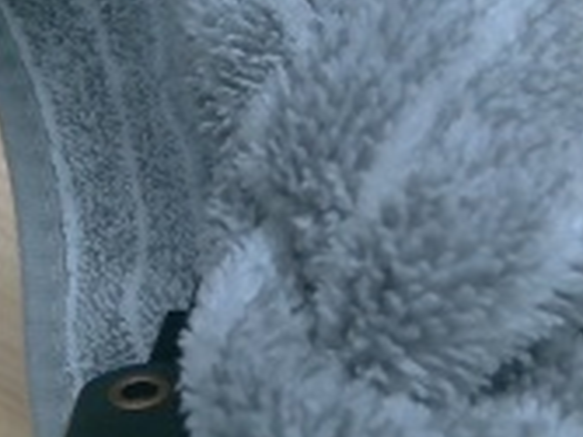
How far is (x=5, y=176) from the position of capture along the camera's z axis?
0.257 m

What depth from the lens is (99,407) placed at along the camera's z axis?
7.4cm

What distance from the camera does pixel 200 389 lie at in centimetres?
7.2

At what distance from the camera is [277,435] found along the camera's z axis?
0.066m

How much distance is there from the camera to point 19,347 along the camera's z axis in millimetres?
231

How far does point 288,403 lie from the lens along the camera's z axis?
6.8 centimetres
